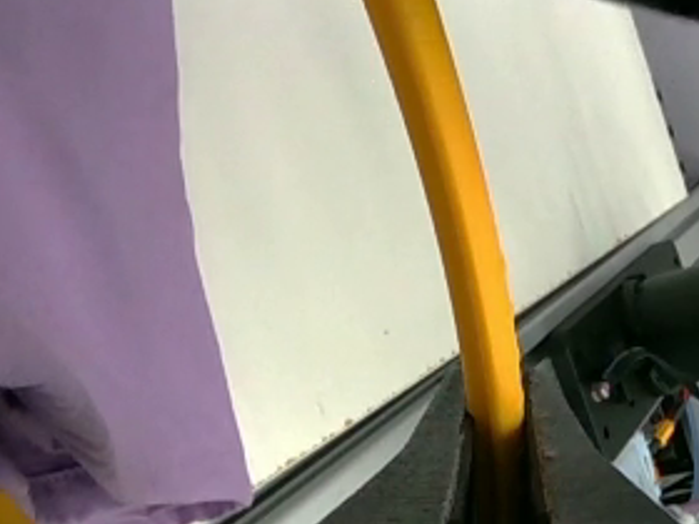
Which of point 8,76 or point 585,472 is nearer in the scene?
point 585,472

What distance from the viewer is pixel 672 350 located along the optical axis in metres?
0.493

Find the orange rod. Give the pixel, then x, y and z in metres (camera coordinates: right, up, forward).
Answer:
(390,31), at (0.004, 0.022, 0.096)

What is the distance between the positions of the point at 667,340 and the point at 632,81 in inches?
9.21

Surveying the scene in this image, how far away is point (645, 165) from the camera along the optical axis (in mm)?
633

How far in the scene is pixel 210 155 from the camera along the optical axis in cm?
29.7

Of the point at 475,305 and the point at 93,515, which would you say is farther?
the point at 93,515

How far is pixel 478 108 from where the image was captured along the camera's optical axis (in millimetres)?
440

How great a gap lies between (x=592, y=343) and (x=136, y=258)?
0.274 metres

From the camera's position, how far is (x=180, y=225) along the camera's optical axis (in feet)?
0.860

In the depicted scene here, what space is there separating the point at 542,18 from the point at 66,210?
37.0cm

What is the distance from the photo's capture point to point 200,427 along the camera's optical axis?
250mm

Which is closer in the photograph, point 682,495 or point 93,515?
point 93,515

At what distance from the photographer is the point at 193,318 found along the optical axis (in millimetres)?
259

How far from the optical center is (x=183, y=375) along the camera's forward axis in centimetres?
25.0

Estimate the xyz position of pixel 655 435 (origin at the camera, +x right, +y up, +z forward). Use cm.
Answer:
(16.5, -9.4, 51.2)

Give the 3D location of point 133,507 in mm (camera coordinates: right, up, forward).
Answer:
(-47, -55, 226)

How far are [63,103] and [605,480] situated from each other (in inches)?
6.91
